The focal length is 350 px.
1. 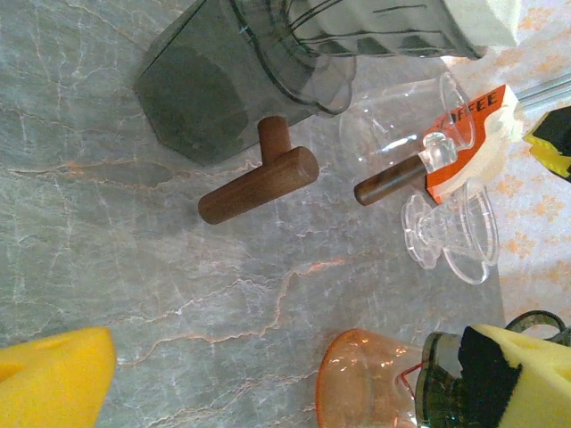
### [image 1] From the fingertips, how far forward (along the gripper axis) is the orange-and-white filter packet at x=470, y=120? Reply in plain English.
Around 0.301 metres to go.

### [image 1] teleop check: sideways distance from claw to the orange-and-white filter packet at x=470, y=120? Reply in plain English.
0.191 metres to the right, roughly.

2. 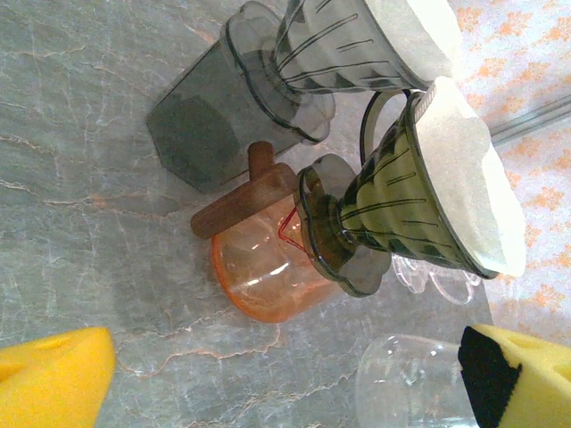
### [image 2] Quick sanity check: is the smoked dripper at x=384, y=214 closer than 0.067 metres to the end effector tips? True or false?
False

